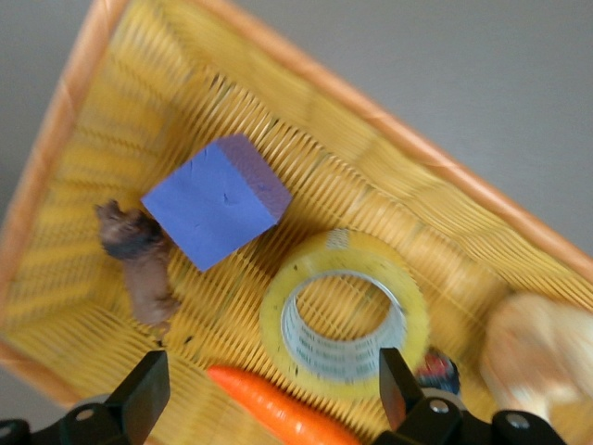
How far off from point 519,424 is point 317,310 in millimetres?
193

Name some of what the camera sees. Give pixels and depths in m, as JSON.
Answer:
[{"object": "orange carrot", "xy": [279, 412], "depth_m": 0.286}, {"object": "pale bun", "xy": [547, 362], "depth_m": 0.208}, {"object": "small dark jar", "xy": [442, 374], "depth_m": 0.247}, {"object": "tape", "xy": [357, 251], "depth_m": 0.219}]

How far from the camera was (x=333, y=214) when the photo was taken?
261 millimetres

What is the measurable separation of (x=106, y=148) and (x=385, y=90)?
0.19 metres

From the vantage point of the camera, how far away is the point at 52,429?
4.04 inches

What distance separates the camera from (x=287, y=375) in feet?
0.81

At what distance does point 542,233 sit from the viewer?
0.19m

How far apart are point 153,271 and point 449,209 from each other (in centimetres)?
19.7

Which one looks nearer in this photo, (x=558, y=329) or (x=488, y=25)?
(x=558, y=329)

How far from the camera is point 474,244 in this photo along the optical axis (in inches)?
9.27

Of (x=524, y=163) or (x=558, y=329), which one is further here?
(x=524, y=163)

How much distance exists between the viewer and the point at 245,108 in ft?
0.82

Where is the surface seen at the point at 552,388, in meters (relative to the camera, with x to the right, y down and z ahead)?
(0.150, 0.097, 0.209)

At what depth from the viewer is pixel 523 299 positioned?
0.23 metres

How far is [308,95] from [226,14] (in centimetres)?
5.8

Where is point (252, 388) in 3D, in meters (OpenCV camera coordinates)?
(-0.037, 0.134, 0.289)

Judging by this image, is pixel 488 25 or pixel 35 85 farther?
pixel 35 85

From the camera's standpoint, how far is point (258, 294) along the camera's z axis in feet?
0.94
